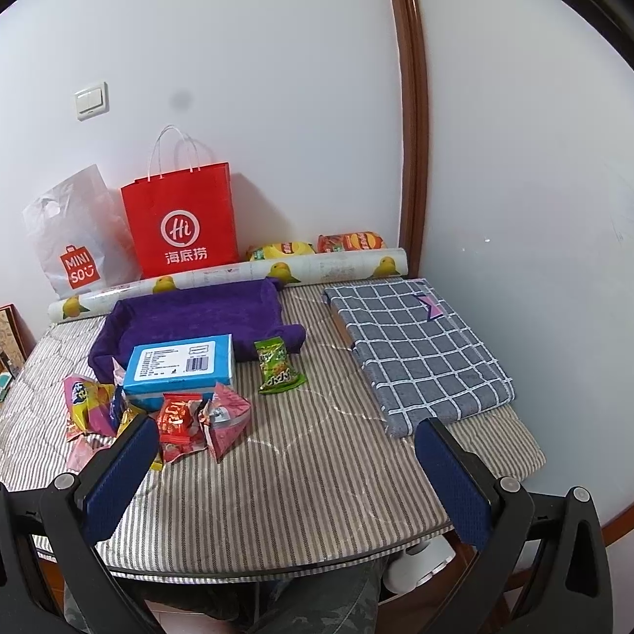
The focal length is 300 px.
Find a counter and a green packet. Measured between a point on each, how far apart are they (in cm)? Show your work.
Counter: at (282, 488), depth ≈ 30.0 cm
Green packet: at (277, 366), depth ≈ 39.8 cm
Offset in the image plane ≈ 12.7 cm
Depth offset = 39.8 - 30.0 = 9.8 cm
Distance = √(offset in the image plane² + depth offset²) = √(12.7² + 9.8²) = 16.0 cm
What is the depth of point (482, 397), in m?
0.346
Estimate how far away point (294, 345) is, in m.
0.464
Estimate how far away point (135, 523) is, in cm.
25.5
